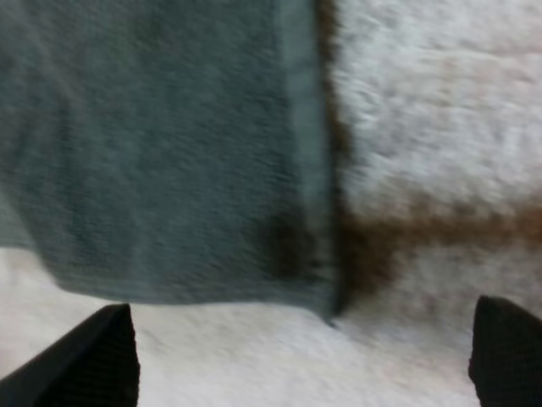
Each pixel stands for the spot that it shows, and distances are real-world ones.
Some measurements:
direct distance the spot at [294, 266]–the spot at [22, 302] - 23.1 cm
direct distance the spot at [418, 115]–the spot at [490, 307] - 4.8 cm
direct distance the spot at [134, 136]–the spot at [424, 312] - 12.4 cm
the spot at [320, 158] camera depth - 14.7 cm
the spot at [294, 266] range from camera - 16.4 cm
the spot at [424, 312] z distance from camera - 13.9 cm
range to the spot at [134, 136] - 19.7 cm
camera range to the spot at [418, 115] - 12.5 cm
